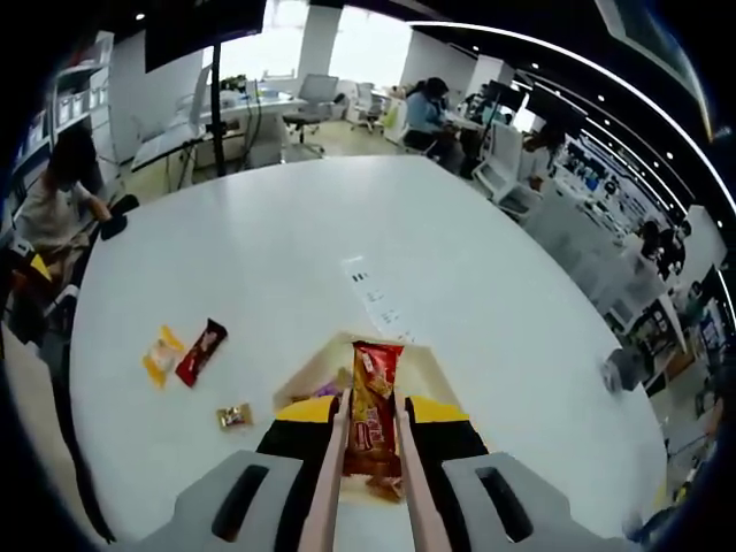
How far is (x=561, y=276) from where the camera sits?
1.801 ft

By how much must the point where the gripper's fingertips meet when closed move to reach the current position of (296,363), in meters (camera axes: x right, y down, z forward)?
(-0.107, 0.045, 0.154)

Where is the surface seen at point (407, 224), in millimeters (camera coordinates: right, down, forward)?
(77, -130, 523)

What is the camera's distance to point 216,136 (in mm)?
622

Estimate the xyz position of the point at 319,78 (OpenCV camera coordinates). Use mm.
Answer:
(-605, -2314, 1965)

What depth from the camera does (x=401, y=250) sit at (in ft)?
1.51

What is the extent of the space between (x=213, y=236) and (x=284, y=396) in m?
0.34

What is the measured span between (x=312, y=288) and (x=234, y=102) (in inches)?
81.43

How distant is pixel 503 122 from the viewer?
2596 millimetres

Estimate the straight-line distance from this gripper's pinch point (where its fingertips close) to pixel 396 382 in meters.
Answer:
0.17

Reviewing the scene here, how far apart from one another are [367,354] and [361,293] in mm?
237

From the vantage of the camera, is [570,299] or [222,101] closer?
[570,299]

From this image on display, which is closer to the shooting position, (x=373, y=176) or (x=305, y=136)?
(x=373, y=176)

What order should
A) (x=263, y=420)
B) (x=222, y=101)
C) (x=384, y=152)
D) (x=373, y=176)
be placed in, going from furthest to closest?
(x=384, y=152), (x=222, y=101), (x=373, y=176), (x=263, y=420)

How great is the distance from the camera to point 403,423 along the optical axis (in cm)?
7.7

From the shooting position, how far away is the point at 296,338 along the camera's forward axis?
303 mm

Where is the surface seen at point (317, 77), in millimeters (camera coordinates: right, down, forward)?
(-619, -2332, 1958)

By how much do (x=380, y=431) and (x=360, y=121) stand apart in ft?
15.04

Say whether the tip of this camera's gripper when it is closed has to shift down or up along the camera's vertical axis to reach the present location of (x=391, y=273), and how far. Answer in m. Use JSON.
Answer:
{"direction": "up", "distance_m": 0.073}

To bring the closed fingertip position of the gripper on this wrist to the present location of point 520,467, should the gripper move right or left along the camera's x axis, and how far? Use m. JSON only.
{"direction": "right", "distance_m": 0.031}

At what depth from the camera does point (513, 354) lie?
350mm

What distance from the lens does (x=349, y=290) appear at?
37.4 cm

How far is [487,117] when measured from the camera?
2696 mm

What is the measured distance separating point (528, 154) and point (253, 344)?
1.76 metres

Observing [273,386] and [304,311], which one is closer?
[273,386]

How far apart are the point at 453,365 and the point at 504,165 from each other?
5.364ft

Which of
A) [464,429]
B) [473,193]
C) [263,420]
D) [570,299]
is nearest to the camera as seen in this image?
[464,429]
